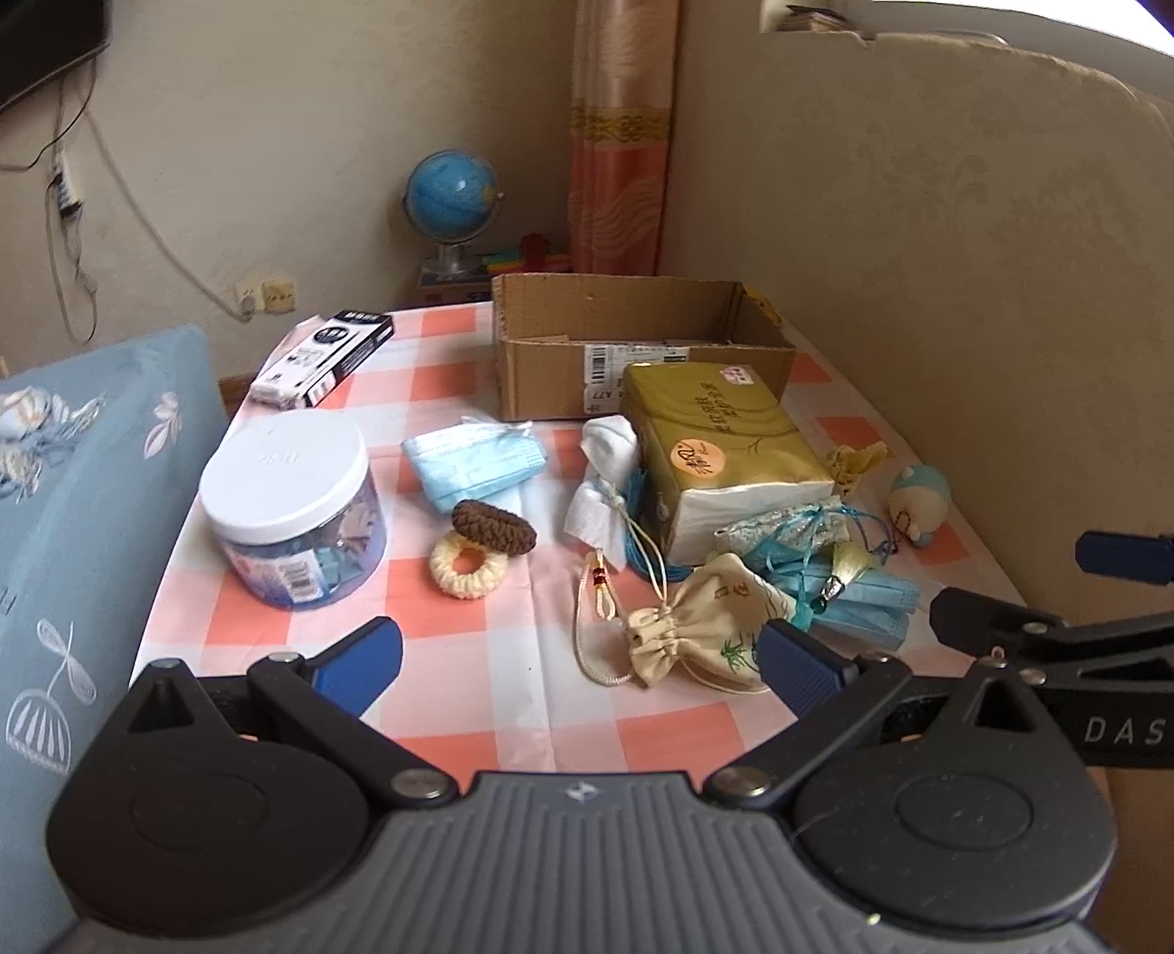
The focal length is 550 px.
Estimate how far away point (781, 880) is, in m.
0.04
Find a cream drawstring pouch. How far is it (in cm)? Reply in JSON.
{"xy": [715, 614], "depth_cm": 24.8}
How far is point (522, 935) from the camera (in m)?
0.04
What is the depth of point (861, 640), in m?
0.27
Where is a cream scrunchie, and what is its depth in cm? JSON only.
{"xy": [475, 584], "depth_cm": 27.9}
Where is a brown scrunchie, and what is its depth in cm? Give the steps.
Location: (503, 531)
Edges: (452, 512), (534, 544)
Span in pixels = sqrt((534 - 452)^2 + (544 - 512)^2) = 88 px
Real span: about 4.8 cm
Depth = focal length * real span / span in pixels = 550 * 4.8 / 88 = 30.0 cm
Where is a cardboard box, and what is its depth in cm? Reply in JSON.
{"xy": [585, 359], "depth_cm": 37.1}
